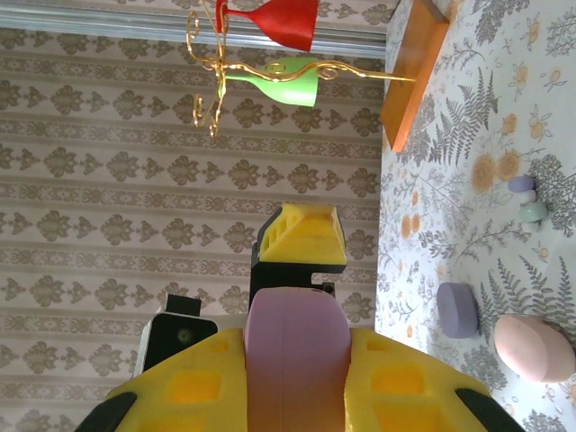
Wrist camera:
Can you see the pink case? yes
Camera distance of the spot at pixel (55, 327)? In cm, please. approximately 75.7 cm
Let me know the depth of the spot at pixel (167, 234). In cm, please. approximately 78.1 cm
